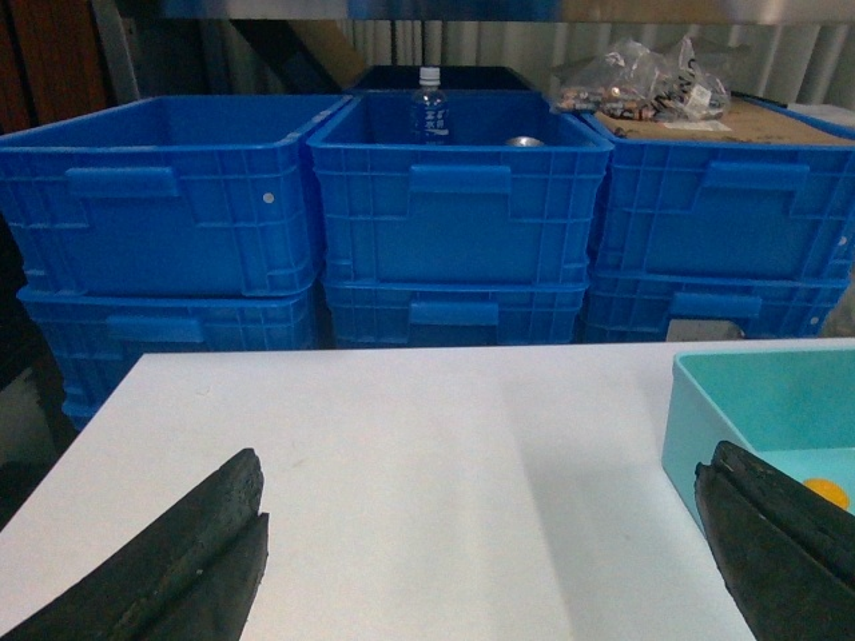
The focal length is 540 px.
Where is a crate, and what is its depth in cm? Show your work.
Position in the image: (476, 210)
Opposite edges: (322, 188), (596, 188)
Apparent size = 596 − 322 = 274 px
True size ≈ 29.0 cm
Distance from the camera = focal length × true size ÷ apparent size = 540 × 29.0 ÷ 274 = 57.2 cm
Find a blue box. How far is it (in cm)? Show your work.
Position in the image: (388, 314)
Opposite edges: (332, 314), (576, 317)
Apparent size = √((576 − 332)² + (317 − 314)²) = 244 px
True size ≈ 29.1 cm
Distance from the camera = focal length × true size ÷ apparent size = 540 × 29.1 ÷ 244 = 64.4 cm
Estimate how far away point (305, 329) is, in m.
0.621
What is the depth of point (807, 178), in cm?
58.8
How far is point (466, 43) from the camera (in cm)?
190.3
